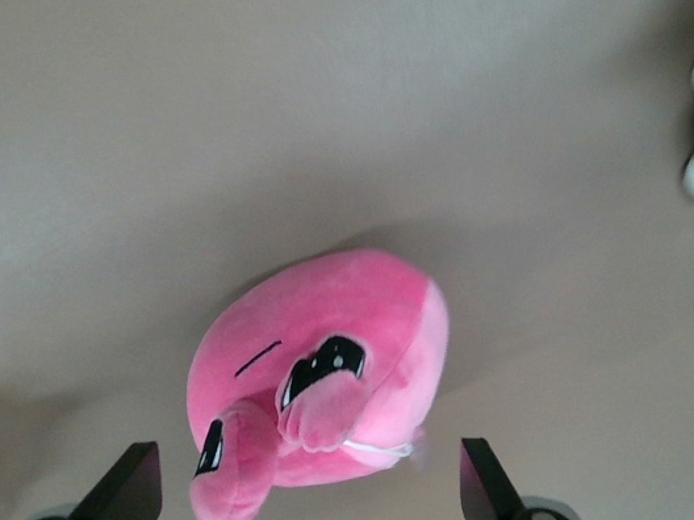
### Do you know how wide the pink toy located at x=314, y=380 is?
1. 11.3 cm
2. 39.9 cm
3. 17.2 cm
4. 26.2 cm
3

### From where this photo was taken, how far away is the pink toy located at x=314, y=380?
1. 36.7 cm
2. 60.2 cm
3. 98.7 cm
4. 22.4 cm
4

